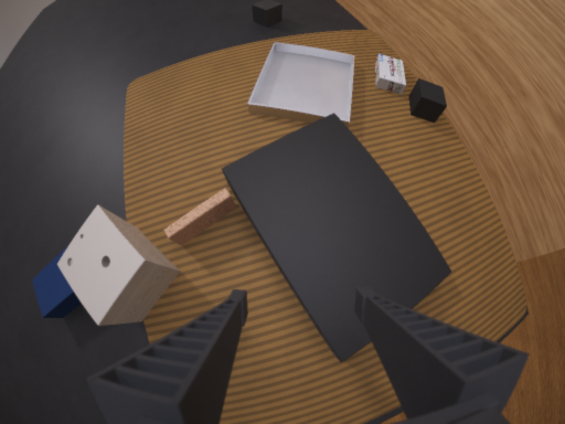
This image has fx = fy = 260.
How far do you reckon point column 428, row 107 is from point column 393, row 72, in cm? 7 centimeters
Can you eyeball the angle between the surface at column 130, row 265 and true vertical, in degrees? 89°
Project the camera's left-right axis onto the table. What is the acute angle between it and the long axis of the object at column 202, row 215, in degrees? 36°
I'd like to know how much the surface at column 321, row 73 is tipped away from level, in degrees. 0°
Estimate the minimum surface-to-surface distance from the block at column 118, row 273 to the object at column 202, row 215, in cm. 2 centimeters
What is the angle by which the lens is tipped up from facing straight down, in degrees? 19°
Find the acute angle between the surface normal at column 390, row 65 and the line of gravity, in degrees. 0°
